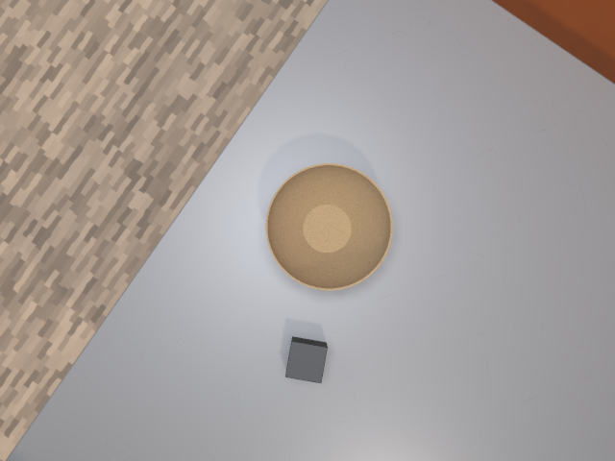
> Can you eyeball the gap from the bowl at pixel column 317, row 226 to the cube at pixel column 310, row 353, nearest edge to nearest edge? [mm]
72
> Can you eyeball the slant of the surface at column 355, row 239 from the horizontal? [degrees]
48
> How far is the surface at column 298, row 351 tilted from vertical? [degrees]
90
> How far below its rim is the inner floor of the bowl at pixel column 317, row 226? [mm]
67
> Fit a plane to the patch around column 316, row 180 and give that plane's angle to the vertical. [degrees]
32
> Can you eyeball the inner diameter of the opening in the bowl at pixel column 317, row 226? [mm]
145
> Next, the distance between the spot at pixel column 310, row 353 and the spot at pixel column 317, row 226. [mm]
161
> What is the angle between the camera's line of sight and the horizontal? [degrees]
88
